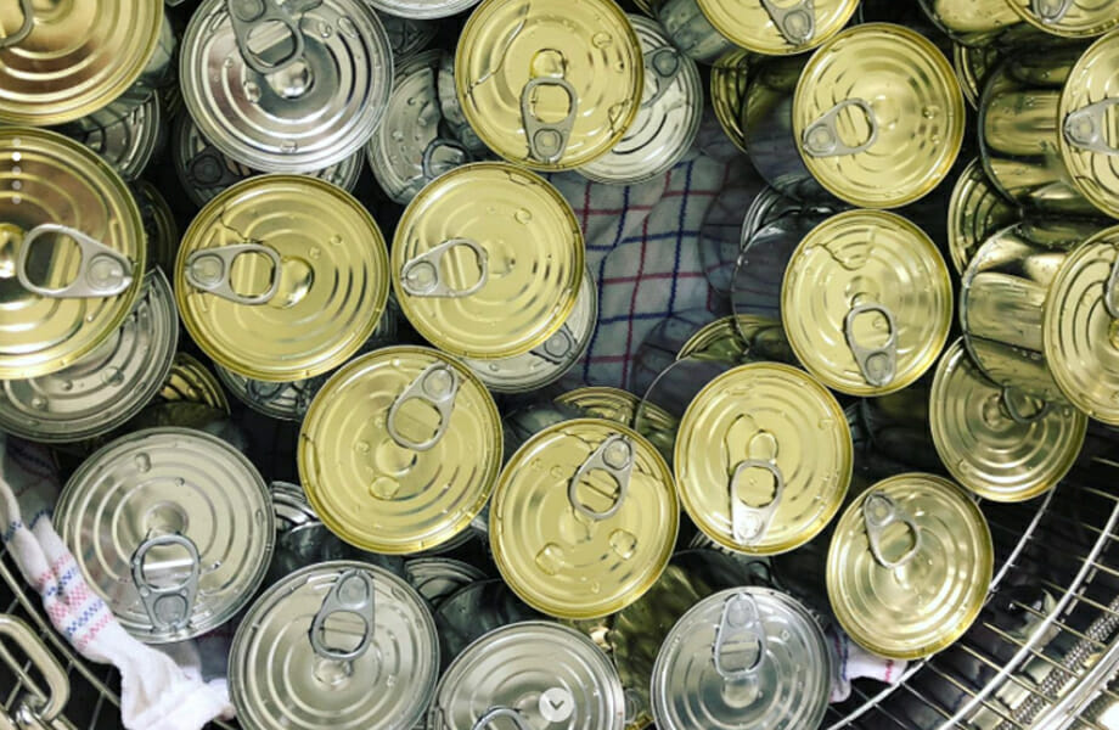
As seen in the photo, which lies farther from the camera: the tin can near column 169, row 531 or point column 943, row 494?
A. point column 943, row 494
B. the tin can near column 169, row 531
A
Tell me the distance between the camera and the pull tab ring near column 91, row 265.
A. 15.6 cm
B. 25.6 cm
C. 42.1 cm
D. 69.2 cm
C
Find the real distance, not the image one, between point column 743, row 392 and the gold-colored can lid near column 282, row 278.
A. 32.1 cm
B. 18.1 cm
B
